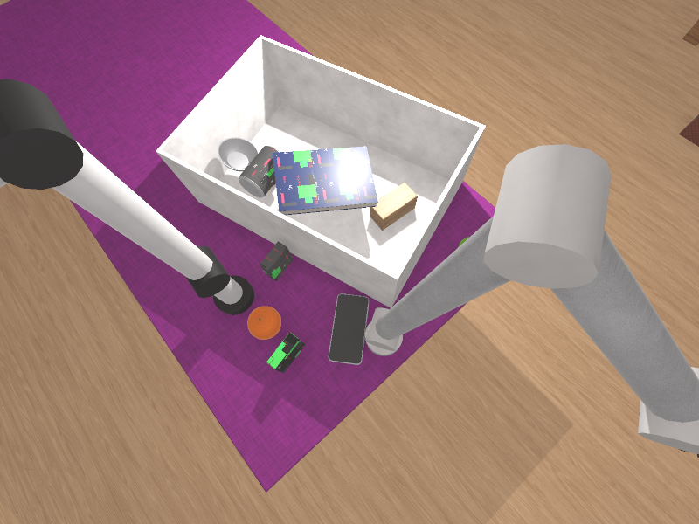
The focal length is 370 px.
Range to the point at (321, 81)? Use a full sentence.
By my estimate, the point at (321, 81) is 936 mm from the camera.

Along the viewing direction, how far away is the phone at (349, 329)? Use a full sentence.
Measured from the camera, the phone at (349, 329) is 862 mm away.

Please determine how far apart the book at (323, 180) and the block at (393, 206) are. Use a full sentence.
Taking depth into account, the book at (323, 180) and the block at (393, 206) are 184 mm apart.

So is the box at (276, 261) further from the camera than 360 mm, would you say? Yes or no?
Yes.

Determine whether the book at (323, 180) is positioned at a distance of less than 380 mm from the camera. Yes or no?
No.

